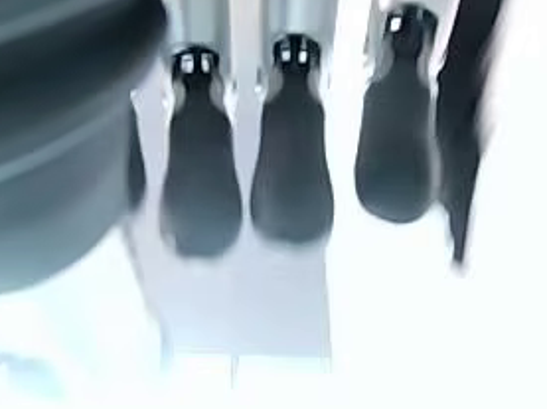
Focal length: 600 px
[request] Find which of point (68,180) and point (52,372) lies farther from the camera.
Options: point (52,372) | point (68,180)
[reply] point (52,372)
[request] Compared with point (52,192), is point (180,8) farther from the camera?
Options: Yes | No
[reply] Yes
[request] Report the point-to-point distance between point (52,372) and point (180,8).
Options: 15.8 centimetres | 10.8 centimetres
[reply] 10.8 centimetres
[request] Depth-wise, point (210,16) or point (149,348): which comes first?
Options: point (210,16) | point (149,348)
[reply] point (210,16)
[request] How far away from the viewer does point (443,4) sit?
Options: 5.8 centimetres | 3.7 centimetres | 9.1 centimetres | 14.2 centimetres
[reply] 14.2 centimetres
